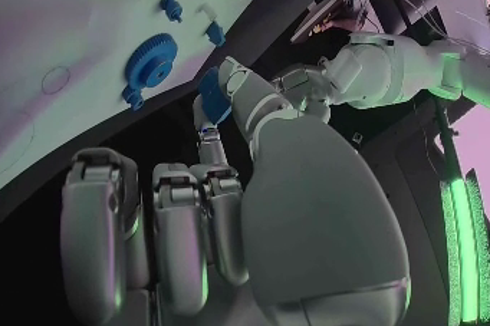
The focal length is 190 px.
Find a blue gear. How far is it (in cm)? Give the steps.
Location: (153, 59)
Edge pixels: (130, 85), (174, 40)
Apparent span = sqrt((174 - 130)**2 + (85 - 40)**2) = 63 px
Real span ~ 5.9 cm
Distance = focal length * real span / apparent span = 190 * 5.9 / 63 = 17.8 cm
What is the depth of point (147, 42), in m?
0.155
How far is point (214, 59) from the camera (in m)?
0.364
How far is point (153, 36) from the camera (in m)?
0.159
